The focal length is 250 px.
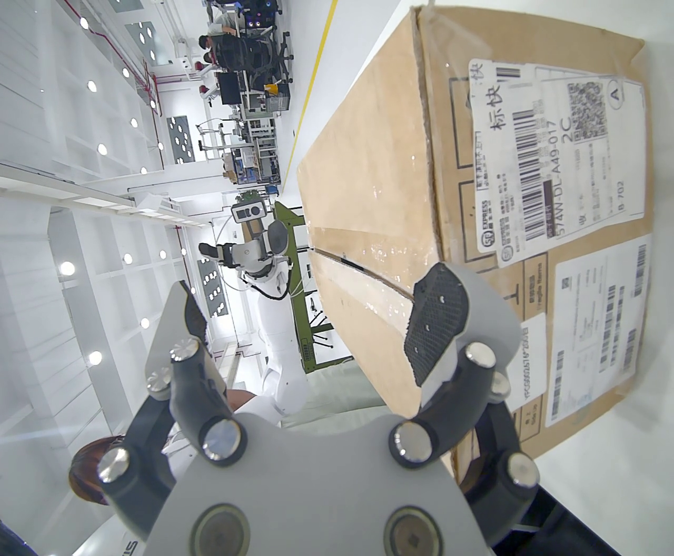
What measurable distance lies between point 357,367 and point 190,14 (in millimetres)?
6544

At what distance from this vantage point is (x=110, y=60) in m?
4.560

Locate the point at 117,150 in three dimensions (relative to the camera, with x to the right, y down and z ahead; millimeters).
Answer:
(-4196, -2368, 4848)

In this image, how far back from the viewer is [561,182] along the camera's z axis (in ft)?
0.346

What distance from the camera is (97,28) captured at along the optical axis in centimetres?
409.3

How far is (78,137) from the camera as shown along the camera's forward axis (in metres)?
3.917

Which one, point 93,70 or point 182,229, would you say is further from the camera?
point 182,229

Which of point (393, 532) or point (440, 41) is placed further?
point (440, 41)

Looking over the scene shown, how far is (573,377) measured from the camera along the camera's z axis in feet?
0.427

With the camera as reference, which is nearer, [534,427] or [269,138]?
[534,427]

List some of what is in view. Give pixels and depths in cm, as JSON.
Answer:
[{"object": "labelled end wall", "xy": [553, 221], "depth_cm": 10.8}]

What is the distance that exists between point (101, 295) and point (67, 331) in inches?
30.03

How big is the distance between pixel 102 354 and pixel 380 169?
19.754 ft

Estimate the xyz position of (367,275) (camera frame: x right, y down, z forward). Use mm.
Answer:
(32, 6, 197)

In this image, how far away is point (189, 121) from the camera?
589.4 centimetres

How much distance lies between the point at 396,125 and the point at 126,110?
24.068 feet

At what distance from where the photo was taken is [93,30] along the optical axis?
4.000 metres

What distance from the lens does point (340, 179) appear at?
0.638 feet
